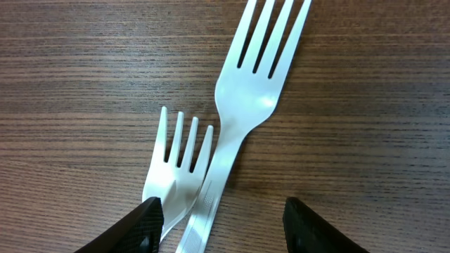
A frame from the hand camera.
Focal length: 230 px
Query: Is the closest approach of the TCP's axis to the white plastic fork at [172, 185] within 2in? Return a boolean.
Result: true
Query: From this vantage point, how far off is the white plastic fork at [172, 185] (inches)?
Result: Depth: 4.4in.
